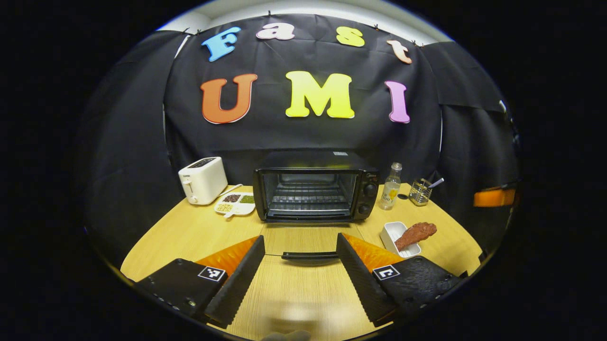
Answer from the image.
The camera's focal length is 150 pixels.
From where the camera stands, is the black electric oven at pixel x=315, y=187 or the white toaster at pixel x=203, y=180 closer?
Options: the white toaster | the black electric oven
the white toaster
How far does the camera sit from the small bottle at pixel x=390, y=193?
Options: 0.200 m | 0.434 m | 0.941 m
0.434 m
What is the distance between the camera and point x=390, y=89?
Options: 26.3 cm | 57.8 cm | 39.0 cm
57.8 cm
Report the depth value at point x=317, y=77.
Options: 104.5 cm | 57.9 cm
57.9 cm
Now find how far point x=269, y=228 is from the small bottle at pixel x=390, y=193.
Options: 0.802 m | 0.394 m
0.394 m
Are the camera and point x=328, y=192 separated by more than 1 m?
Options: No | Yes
No
